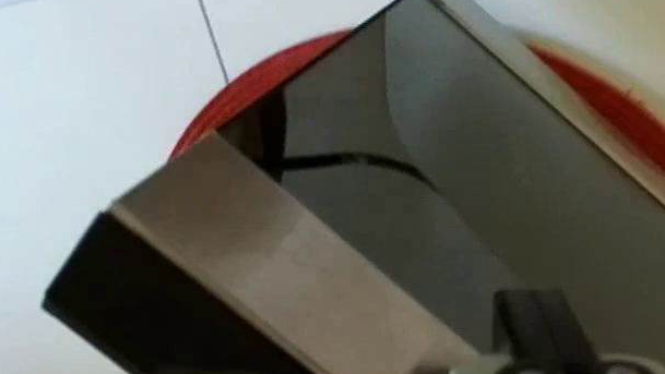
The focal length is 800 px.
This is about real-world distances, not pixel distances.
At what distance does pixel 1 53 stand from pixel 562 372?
18.19 inches

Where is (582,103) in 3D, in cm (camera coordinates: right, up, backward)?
(12.6, 4.2, -39.9)

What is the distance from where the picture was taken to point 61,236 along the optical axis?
0.56m

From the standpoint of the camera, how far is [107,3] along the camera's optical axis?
1.542ft

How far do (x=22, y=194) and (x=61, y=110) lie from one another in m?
0.08

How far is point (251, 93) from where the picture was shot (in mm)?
465

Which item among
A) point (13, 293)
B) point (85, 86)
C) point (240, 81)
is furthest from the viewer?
point (13, 293)

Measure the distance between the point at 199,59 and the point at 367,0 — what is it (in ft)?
0.35

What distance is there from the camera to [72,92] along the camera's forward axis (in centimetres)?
50.2

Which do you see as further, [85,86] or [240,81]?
[85,86]

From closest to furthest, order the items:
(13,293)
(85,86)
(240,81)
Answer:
(240,81) → (85,86) → (13,293)

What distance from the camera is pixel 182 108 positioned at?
48.3cm

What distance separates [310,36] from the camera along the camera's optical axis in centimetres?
44.0

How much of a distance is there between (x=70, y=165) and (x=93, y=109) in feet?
0.15

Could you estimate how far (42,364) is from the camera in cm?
61.6

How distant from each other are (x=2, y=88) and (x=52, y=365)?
21.7cm

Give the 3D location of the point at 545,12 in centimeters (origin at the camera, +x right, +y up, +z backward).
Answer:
(10.6, 8.6, -39.7)

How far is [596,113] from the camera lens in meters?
0.41

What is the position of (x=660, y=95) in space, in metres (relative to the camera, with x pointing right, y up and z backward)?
(0.164, 0.046, -0.395)

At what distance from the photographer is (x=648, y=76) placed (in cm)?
39.4

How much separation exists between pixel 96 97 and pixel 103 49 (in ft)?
0.10
